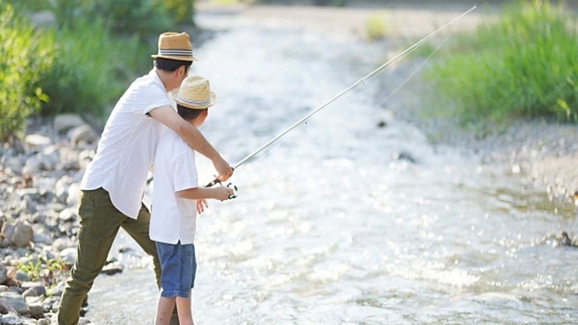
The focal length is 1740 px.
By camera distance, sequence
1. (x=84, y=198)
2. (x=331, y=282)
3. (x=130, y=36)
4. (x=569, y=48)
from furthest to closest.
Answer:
(x=130, y=36) > (x=569, y=48) > (x=331, y=282) > (x=84, y=198)

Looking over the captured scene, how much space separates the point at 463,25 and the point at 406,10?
25.9 meters

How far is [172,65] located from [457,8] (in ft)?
173

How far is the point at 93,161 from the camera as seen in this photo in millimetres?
7871

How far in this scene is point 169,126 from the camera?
7375 millimetres

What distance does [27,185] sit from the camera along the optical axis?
14.1 m

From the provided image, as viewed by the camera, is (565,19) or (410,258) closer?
(410,258)

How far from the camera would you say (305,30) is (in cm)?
4916

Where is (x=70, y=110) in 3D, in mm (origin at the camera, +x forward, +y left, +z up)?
(20047, 2530, 598)

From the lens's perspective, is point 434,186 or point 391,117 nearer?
point 434,186

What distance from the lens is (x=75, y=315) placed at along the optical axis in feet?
27.2

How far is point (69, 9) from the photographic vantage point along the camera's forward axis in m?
26.7

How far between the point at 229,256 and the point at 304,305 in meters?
1.91

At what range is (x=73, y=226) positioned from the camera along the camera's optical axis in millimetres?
12398

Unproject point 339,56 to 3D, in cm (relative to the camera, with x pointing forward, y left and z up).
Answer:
(3662, -107, 224)

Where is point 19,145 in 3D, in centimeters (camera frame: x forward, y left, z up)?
(1619, 251, 16)

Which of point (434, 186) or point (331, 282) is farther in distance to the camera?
point (434, 186)

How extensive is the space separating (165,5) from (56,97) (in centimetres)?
1964

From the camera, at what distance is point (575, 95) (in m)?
17.4

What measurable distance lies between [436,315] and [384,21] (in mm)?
34057

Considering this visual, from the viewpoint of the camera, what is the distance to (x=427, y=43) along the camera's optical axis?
29625 mm

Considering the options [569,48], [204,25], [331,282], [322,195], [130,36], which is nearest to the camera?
[331,282]

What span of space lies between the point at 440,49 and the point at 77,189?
15.3m
